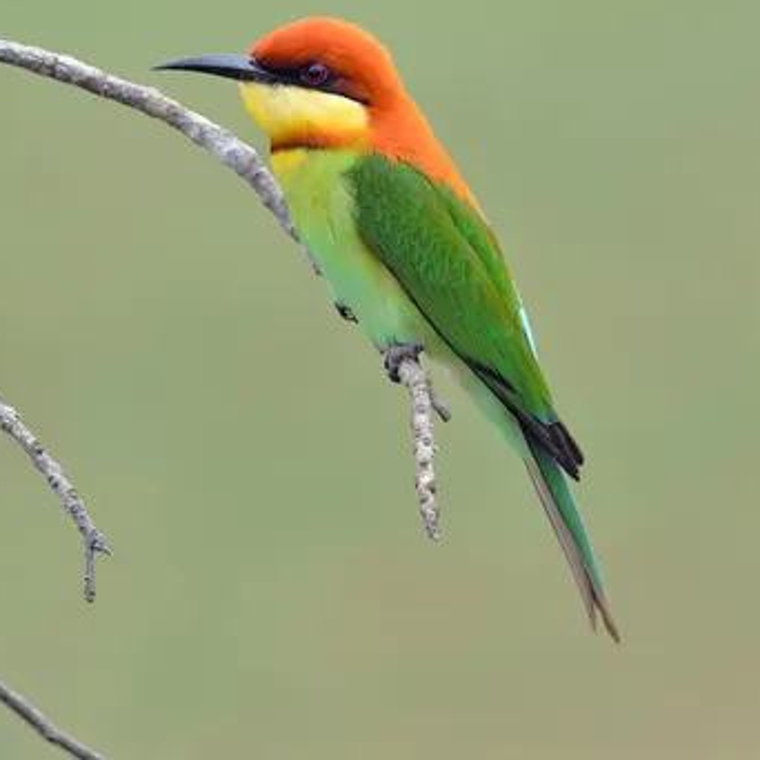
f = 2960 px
How long is the bee-eater bird seen at 407,241 in actual size, in inches?
Looks like 7.1 inches.
